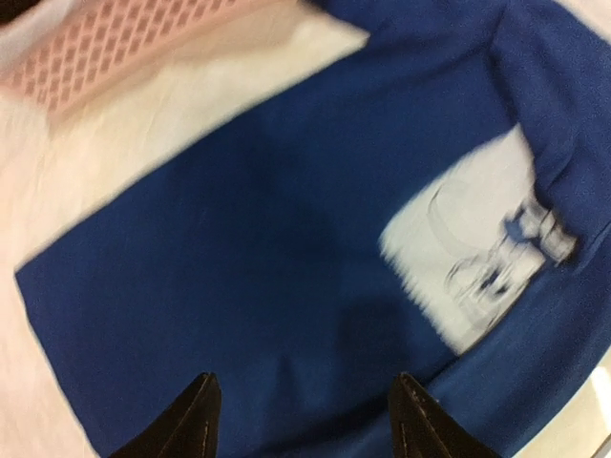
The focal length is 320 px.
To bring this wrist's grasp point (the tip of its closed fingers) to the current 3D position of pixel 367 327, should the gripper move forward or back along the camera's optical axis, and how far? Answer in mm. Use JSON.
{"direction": "forward", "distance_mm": 87}

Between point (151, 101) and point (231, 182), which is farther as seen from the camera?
point (151, 101)

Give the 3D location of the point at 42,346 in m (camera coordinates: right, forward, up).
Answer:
(-0.213, 0.193, -0.100)

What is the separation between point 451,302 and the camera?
0.18 meters

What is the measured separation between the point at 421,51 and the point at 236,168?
0.16 metres

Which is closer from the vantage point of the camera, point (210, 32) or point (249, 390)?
point (249, 390)

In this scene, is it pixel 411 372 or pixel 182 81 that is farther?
pixel 182 81

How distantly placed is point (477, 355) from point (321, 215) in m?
0.13

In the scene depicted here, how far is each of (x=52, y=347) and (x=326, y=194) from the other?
24.4 cm

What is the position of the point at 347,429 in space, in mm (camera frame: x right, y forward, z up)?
(27, 166, -123)

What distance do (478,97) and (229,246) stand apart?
0.668 ft

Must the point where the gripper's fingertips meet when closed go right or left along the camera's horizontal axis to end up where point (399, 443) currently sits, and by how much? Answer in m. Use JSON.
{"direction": "right", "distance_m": 0.029}

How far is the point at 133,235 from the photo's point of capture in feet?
0.66

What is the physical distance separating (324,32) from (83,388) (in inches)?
13.06

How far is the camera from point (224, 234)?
197mm

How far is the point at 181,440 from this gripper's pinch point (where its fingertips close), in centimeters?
4.2

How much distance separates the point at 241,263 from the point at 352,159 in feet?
0.31

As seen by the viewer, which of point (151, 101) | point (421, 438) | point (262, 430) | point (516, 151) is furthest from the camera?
point (151, 101)

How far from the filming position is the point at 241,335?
0.18 metres

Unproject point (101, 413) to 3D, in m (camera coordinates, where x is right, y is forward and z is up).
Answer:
(-0.148, 0.179, -0.139)

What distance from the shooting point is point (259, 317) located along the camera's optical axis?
0.608 feet

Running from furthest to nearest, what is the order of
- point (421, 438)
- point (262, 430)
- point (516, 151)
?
point (516, 151), point (262, 430), point (421, 438)

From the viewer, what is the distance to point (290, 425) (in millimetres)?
171

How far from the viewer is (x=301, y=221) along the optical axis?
0.639 ft

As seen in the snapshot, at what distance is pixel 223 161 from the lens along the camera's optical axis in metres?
0.21

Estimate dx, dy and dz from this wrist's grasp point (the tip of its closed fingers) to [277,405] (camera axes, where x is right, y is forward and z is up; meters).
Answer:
(-0.016, 0.082, -0.056)

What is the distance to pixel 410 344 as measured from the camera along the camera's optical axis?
0.17m
